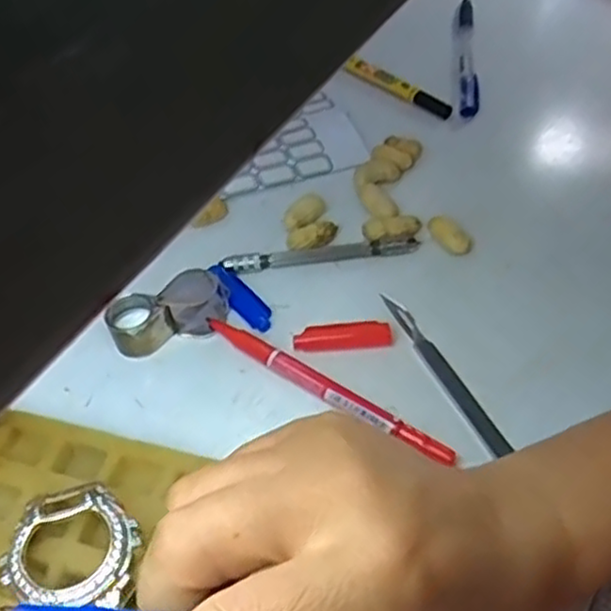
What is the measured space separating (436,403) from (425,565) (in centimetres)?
16.5

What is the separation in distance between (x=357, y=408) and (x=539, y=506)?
115mm

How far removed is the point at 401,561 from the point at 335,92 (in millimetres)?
380

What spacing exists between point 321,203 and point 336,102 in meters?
0.103

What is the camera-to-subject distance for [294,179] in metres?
0.433

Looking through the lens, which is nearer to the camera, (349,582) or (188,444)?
(349,582)

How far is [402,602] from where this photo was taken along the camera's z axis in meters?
0.161

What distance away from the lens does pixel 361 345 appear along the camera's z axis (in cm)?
34.7

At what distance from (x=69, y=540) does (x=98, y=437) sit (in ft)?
0.149

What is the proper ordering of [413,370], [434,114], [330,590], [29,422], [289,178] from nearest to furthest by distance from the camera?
1. [330,590]
2. [29,422]
3. [413,370]
4. [289,178]
5. [434,114]

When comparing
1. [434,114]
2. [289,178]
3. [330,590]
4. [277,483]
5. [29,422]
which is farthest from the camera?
[434,114]

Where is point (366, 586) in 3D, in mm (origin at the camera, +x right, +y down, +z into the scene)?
(14, 62, 159)

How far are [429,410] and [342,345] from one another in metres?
0.052

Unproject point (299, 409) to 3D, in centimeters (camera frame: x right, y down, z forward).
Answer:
(-0.3, 4.6, 32.3)

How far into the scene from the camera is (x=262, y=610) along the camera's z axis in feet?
0.506

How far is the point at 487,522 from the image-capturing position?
0.199 metres

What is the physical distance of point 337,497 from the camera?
17.6cm

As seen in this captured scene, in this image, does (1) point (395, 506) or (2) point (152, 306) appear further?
(2) point (152, 306)

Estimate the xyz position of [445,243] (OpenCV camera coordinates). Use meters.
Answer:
(0.074, -0.033, 0.389)

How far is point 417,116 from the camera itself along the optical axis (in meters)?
0.476

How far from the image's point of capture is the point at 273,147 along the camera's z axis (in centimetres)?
44.7

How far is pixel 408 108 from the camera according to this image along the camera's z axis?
0.479 m

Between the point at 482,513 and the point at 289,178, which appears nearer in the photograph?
the point at 482,513
